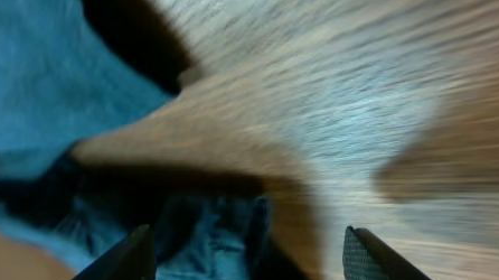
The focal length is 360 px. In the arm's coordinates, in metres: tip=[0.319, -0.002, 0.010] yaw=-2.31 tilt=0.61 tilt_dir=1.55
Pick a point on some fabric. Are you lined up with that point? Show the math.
Fabric: at (19, 86)
Going straight down, the gripper lands at: (294, 175)
Error right in the picture ≈ -0.109 m
Error up in the picture ≈ -0.002 m
Picture right, in the arm's axes = (cos(yaw), sin(yaw)) = (cos(-2.31), sin(-2.31)) = (-0.674, -0.739)
Picture up, in the arm's axes = (-sin(yaw), cos(yaw)) = (0.739, -0.674)
Move = error right × picture right + error up × picture up = -0.109 × (-0.674, -0.739) + (-0.002) × (0.739, -0.674) = (0.072, 0.082) m
Goal = tip + move = (0.319, -0.002) + (0.072, 0.082) = (0.391, 0.080) m
Distance to move = √(0.072² + 0.082²) = 0.109 m
Lined up (within 0.02 m)? 0.109 ≥ 0.02, so no
